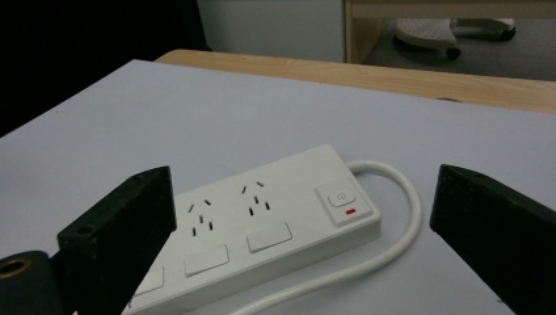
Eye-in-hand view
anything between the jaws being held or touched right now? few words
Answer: nothing, jaws are open
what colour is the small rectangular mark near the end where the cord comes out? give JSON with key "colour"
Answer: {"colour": "red"}
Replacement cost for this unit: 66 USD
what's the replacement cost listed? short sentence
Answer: The replacement cost is 66 USD.
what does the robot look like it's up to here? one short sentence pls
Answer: The open gripper seems to be lining up over a white power strip on the table.
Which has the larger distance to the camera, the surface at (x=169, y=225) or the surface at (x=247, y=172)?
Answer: surface at (x=247, y=172)
